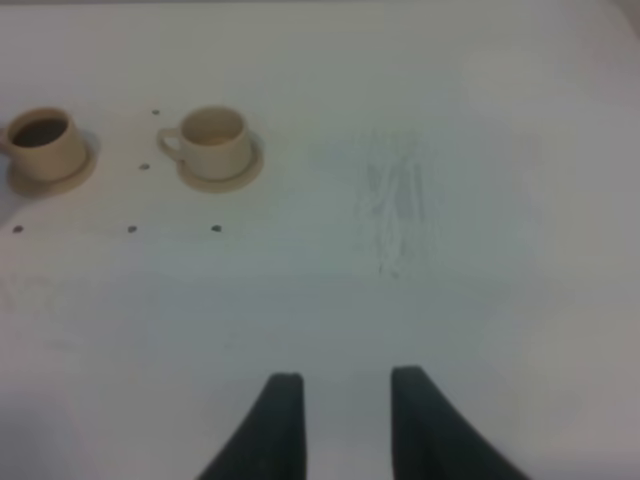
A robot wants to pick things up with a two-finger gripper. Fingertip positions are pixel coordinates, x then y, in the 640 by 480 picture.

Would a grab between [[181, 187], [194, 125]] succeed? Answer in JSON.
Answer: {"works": true}

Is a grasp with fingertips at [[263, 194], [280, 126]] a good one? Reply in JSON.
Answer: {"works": false, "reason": "misses"}

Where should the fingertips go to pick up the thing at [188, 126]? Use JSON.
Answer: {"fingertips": [[174, 166], [255, 137]]}

